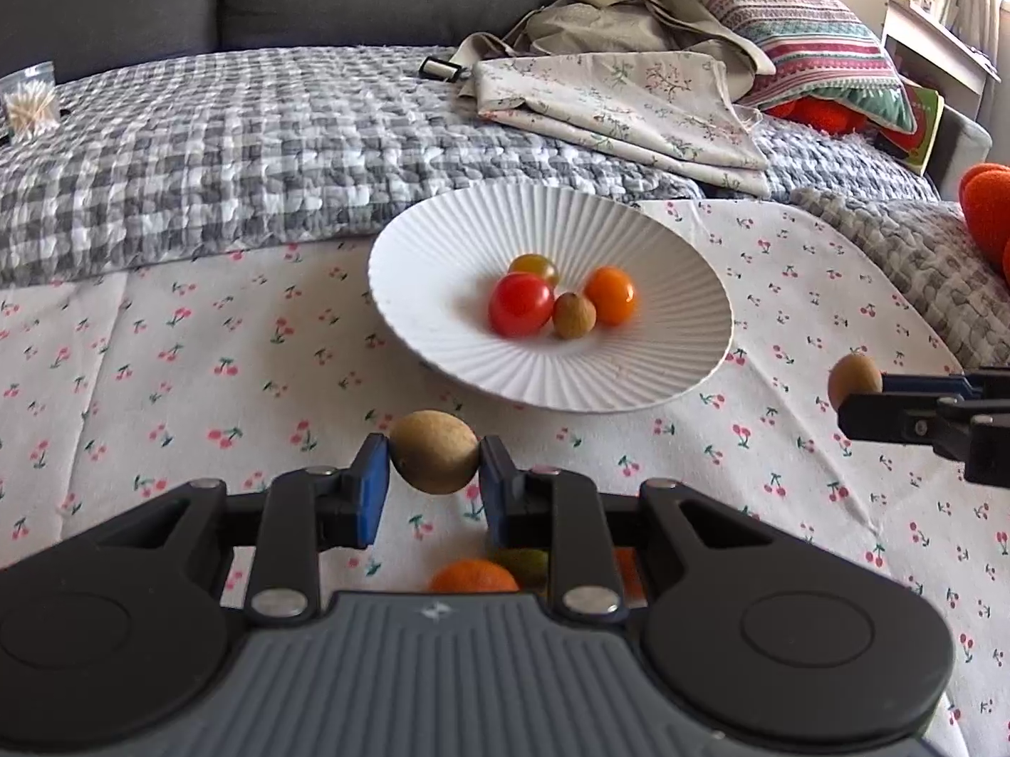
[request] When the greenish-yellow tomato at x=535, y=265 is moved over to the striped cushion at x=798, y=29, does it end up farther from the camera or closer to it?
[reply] farther
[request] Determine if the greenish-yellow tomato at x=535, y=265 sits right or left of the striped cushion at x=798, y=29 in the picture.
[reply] left
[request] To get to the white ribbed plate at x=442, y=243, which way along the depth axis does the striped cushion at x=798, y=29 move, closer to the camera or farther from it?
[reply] closer
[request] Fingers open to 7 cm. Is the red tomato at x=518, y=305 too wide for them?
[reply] No
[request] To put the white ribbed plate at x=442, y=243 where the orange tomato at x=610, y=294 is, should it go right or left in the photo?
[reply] right
